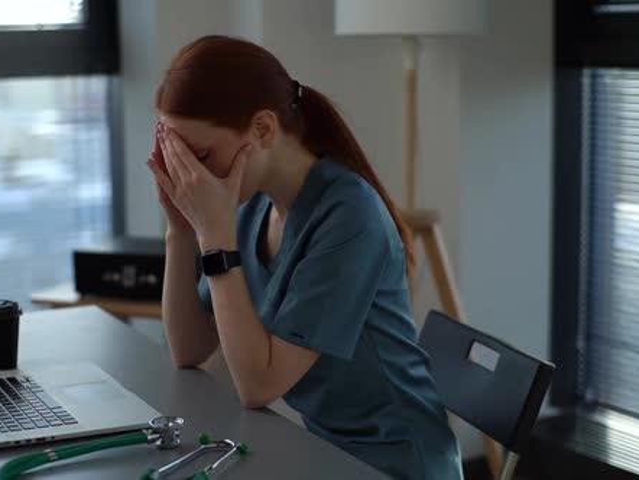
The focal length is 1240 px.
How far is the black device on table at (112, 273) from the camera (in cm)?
306.2
